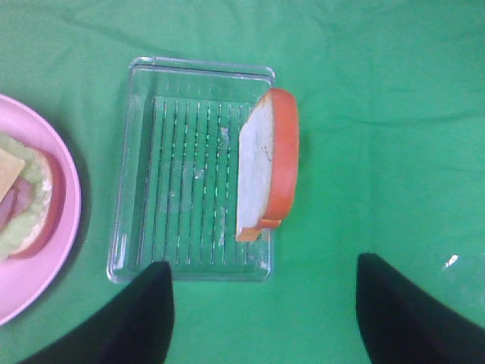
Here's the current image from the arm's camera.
[request] Is the plate near (26, 276) to the left of the robot's fingers?
[a] No
[b] Yes
[reply] b
[request] Quick one: in the image, is the slice near (269, 134) right of the plate near (26, 276) or left of it?
[a] right
[b] left
[reply] a
[request] Which way in the image, up or down, should the robot move the plate near (26, 276) to put it at the slice near (269, 134)?
[a] down
[b] up
[reply] b
[request] Will moving the gripper forward by 2.9 inches undershoot the slice near (269, 134) at the fingertips?
[a] No
[b] Yes
[reply] b
[request] do the fingertips undershoot the plate near (26, 276) when the gripper goes 3.7 inches forward?
[a] No
[b] Yes
[reply] b
